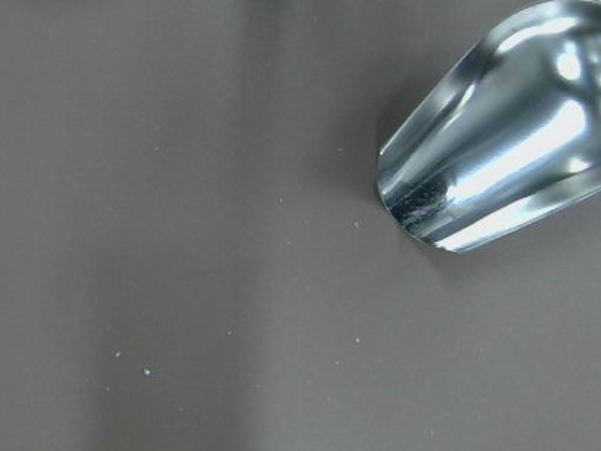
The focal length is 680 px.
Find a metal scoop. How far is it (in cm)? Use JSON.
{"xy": [557, 105], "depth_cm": 34.7}
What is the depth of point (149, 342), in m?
0.388
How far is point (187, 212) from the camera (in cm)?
39.1
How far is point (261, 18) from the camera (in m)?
0.396
